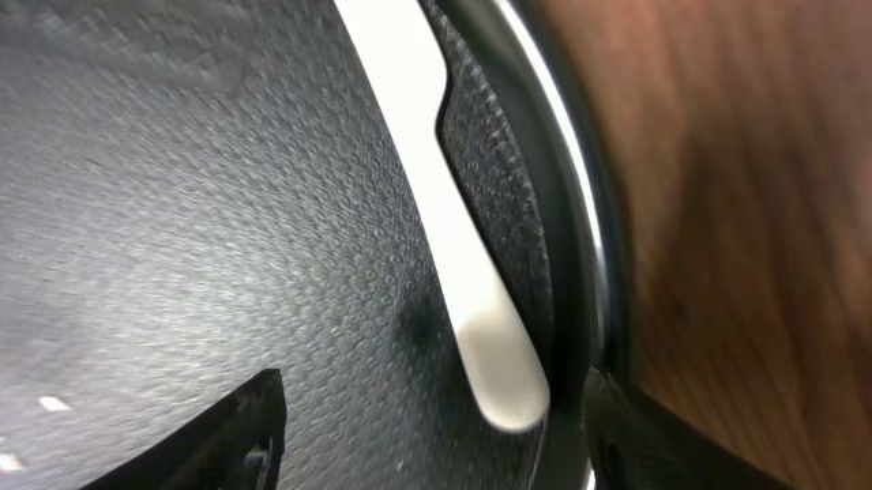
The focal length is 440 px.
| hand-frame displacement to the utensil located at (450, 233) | right 0.01m, up 0.02m and forward 0.05m |
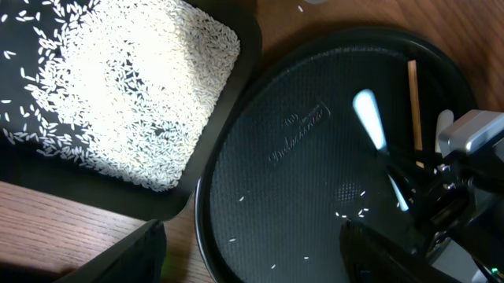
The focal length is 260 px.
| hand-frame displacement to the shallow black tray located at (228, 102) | left 0.02m, up 0.00m and forward 0.16m |
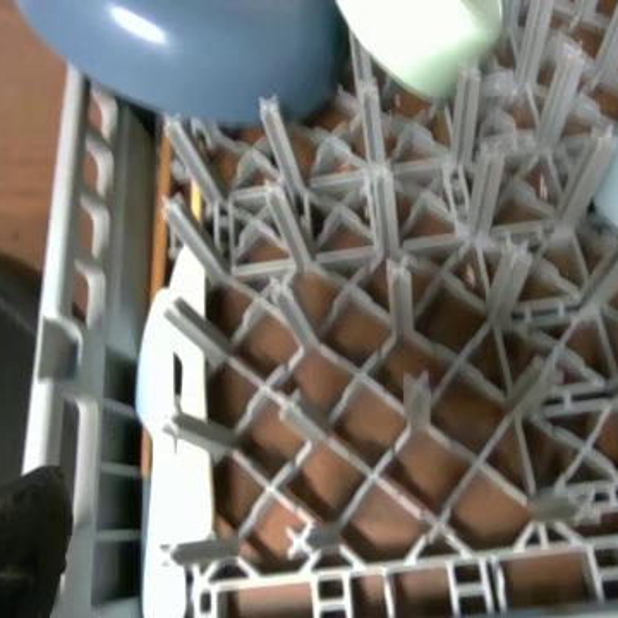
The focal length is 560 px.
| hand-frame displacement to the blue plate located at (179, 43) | left 0.08m, up 0.08m and forward 0.23m |
